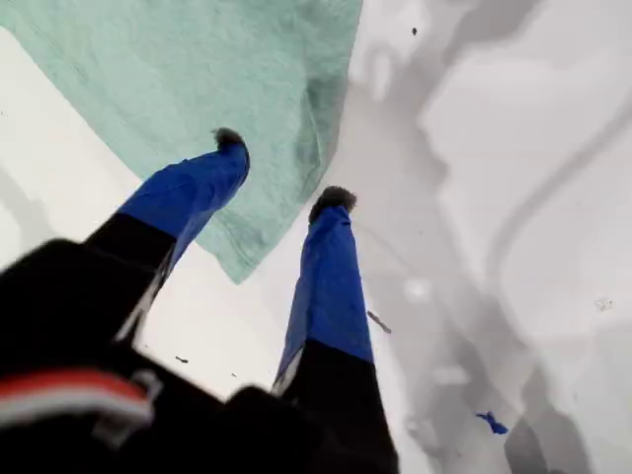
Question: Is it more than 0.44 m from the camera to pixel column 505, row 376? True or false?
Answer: False.

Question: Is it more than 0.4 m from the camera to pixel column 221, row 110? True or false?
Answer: False.

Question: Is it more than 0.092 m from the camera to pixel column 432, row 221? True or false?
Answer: True.

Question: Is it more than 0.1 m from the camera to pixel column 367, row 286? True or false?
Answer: True.

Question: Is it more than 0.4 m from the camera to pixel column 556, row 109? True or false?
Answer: False.

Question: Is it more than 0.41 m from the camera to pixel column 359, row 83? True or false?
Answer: False.

